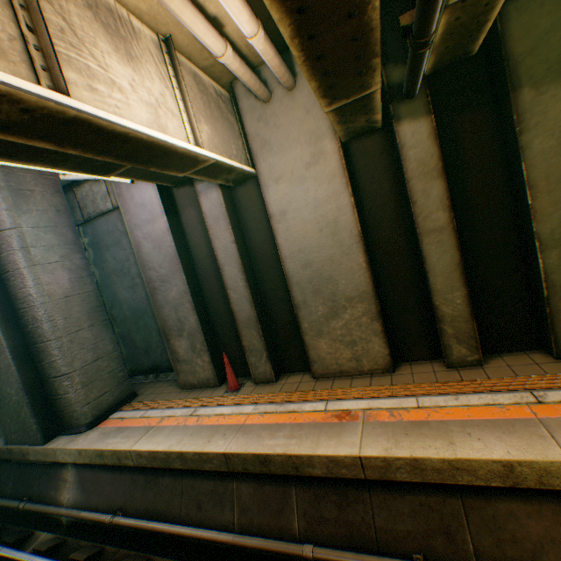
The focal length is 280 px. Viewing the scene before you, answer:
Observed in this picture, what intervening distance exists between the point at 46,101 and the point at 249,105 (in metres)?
3.65

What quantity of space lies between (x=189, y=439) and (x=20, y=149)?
4706 millimetres

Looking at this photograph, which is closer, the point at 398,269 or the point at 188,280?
the point at 398,269

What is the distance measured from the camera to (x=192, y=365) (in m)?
6.60

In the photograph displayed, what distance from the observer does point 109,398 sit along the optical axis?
664 cm

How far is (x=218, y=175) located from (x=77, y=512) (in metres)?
6.62

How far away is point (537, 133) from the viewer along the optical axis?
3.74 metres

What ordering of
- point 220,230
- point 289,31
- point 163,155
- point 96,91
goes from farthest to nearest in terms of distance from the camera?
point 220,230 > point 163,155 > point 96,91 > point 289,31

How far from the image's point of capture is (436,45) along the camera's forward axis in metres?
3.56

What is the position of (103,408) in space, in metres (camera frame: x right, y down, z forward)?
(-4.09, 2.97, 6.49)

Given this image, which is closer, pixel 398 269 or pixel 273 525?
pixel 273 525

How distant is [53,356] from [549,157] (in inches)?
366

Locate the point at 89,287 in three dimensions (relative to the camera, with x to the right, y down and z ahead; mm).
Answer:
(-4606, 180, 6777)

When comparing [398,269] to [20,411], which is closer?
[398,269]

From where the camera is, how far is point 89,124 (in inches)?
94.3

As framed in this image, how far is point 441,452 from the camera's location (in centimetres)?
316

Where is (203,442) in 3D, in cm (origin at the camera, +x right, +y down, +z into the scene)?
(-125, 263, 455)

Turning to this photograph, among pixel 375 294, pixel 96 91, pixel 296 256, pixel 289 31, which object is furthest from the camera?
pixel 296 256

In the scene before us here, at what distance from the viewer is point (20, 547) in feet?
16.6

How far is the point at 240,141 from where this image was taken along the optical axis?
5.31 meters

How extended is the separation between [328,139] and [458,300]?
3.34 metres

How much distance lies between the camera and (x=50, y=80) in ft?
7.15

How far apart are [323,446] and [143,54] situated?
5335 mm
